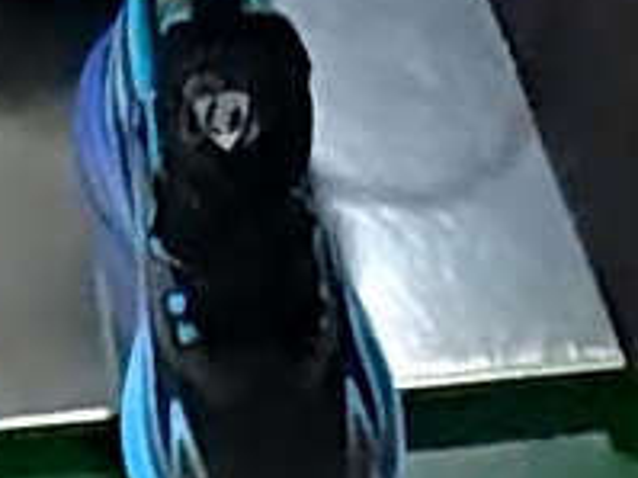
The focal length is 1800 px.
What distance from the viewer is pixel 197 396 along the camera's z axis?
578 mm

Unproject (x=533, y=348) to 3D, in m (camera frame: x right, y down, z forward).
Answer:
(0.080, 0.041, 0.691)

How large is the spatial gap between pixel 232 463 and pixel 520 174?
20.6 cm

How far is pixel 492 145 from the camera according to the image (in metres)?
0.73

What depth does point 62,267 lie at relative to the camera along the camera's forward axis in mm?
827

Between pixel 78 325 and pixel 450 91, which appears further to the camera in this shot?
pixel 78 325

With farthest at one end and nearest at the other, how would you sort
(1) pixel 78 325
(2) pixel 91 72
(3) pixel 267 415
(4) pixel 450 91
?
(1) pixel 78 325 → (4) pixel 450 91 → (2) pixel 91 72 → (3) pixel 267 415

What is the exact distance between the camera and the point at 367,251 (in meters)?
0.72

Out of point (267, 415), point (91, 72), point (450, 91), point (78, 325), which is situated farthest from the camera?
point (78, 325)

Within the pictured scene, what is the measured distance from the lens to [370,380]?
612 mm

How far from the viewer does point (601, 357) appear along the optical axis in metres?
0.69

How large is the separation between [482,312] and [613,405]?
0.196ft

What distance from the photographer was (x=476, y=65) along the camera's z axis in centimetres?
74.2

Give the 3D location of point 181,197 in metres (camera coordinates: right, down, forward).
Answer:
(-0.045, -0.013, 0.582)

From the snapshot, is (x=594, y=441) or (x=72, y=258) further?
(x=72, y=258)

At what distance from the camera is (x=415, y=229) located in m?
0.72

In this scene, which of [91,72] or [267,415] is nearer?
[267,415]

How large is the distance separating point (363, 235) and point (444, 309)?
0.04 meters

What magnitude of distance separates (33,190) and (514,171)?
23.6 cm

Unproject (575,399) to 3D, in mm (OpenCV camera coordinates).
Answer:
(96, 60, 699)

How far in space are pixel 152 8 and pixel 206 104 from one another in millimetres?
79

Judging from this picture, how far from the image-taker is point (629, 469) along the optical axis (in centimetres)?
68.9

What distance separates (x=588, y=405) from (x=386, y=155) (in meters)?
0.13
